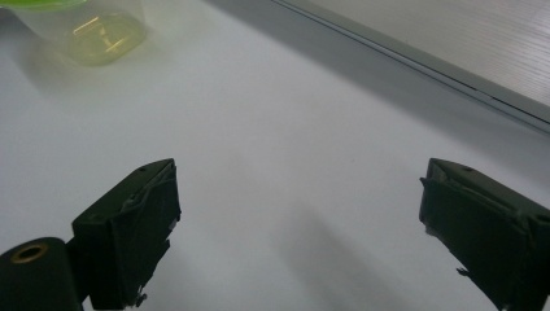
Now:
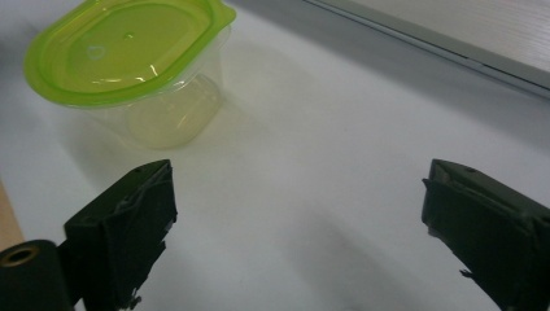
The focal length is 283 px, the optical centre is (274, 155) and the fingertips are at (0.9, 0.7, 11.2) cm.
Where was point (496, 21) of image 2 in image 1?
[504, 53]
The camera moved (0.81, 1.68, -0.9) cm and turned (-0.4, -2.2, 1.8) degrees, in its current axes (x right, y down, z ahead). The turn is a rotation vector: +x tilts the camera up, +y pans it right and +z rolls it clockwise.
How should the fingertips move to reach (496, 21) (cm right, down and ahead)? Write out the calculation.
Match in image 1: (504, 53)
Lens distortion: small
With the camera's turn undone = (504, 53) rotated by (0.4, 2.2, -1.8) degrees = (520, 40)
Shift in x = 520 - 496 = 24 px
Pixels from centre = 520 - 274 = 246 px
Depth = (focal length · move right - pixels from centre · move ahead) / shift = (283 · 0.81 - 246 · (-0.9)) / 24 = (229.23 - (-221.4)) / 24 = 450.63 / 24 = 18.8 cm
Right of the camera ≈ 14.9 cm
Down from the camera ≈ -9.0 cm
From the fingertips = (right, down, depth) - fingertips = (14.9, -9.0, 18.8) - (0.9, 0.7, 11.2) = (14.0, -9.7, 7.6) cm
If I closed now, would that point be between the fingertips? no
